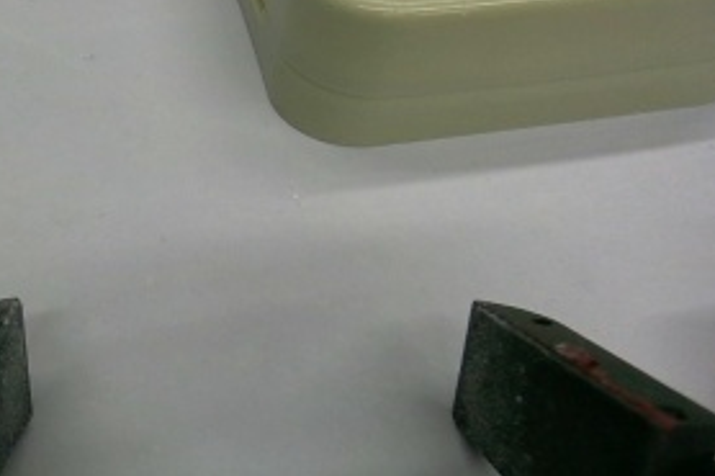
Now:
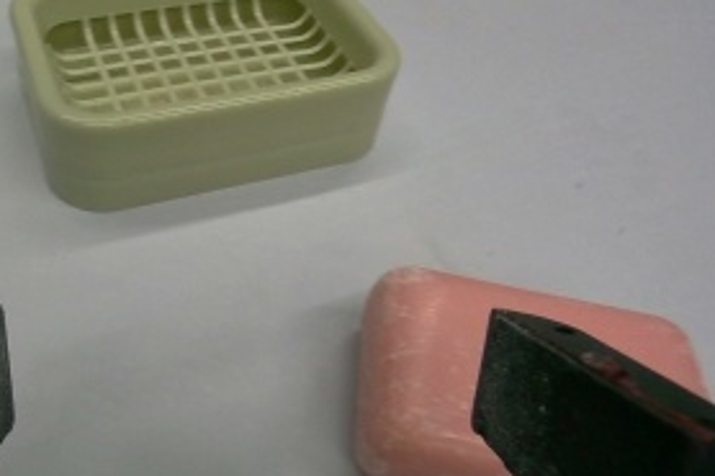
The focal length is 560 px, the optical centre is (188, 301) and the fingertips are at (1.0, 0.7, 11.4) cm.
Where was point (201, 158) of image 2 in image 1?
[509, 79]
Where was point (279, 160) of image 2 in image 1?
[606, 94]
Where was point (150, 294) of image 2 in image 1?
[419, 267]
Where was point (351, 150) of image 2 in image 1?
[710, 87]
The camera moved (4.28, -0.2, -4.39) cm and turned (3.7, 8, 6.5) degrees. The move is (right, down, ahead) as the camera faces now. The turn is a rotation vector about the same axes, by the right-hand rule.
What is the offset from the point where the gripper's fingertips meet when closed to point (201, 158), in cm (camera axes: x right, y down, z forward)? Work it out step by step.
In image 1: (509, 79)
Lens distortion: small
Corrected for the turn = (509, 79) rotated by (-3.7, -8, -6.5) degrees = (384, 105)
Shift in x = 384 - 201 = 183 px
Pixels from centre = 384 - 188 = 196 px
Depth = (focal length * move right - pixels from centre * move ahead) / shift = (560 * 4.28 - 196 * (-4.39)) / 183 = (2396.8 - (-860.44)) / 183 = 3257.24 / 183 = 17.8 cm
Right of the camera = (x - centre x) * depth / focal length = (201 - 188) * 17.8 / 560 = 0.4 cm
Down from the camera = (y - centre y) * depth / focal length = (158 - 301) * 17.8 / 560 = -4.5 cm
Offset = (right, down, depth) - fingertips = (0.4, -4.5, 17.8) - (1.0, 0.7, 11.4) = (-0.6, -5.2, 6.4) cm
Would the fingertips close on that exact spot? no
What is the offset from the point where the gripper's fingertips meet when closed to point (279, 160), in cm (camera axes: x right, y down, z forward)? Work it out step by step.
In image 1: (606, 94)
Lens distortion: small
Corrected for the turn = (606, 94) rotated by (-3.7, -8, -6.5) degrees = (467, 113)
Shift in x = 467 - 279 = 188 px
Pixels from centre = 467 - 188 = 279 px
Depth = (focal length * move right - pixels from centre * move ahead) / shift = (560 * 4.28 - 279 * (-4.39)) / 188 = (2396.8 - (-1224.81)) / 188 = 3621.61 / 188 = 19.3 cm
Right of the camera = (x - centre x) * depth / focal length = (279 - 188) * 19.3 / 560 = 3.1 cm
Down from the camera = (y - centre y) * depth / focal length = (160 - 301) * 19.3 / 560 = -4.9 cm
Offset = (right, down, depth) - fingertips = (3.1, -4.9, 19.3) - (1.0, 0.7, 11.4) = (2.1, -5.6, 7.9) cm
Would the fingertips close on that exact spot? no
